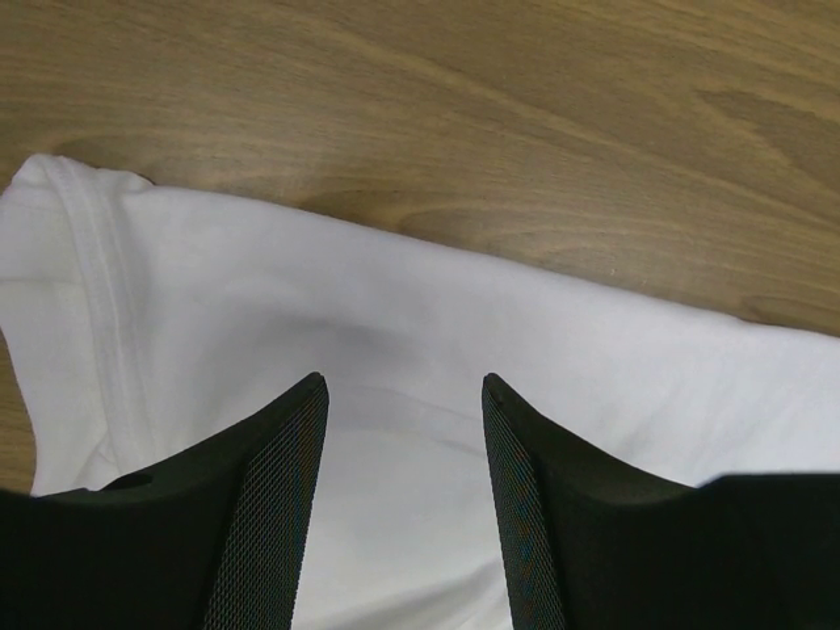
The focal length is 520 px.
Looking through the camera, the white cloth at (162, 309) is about 18 cm away.
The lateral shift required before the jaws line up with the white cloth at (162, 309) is 8 cm left.
